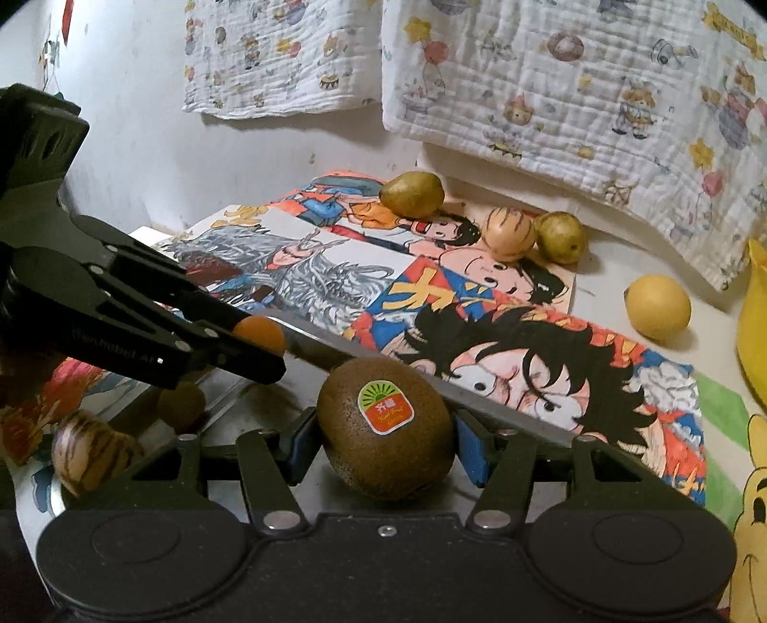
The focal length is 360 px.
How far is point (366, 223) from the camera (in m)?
0.39
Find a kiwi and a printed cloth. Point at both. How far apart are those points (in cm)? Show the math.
Kiwi: pixel (387, 427), depth ~ 11.4 cm
Printed cloth: pixel (635, 104), depth ~ 22.6 cm
Offset across the image ~ 33.9 cm
Depth offset = 22.6 - 11.4 = 11.2 cm
Total distance = sqrt(offset across the image**2 + depth offset**2) = sqrt(33.9**2 + 11.2**2) = 35.7 cm
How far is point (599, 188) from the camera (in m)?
0.29
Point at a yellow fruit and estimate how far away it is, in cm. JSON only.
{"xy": [659, 308], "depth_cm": 22.6}
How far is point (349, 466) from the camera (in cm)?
11.5
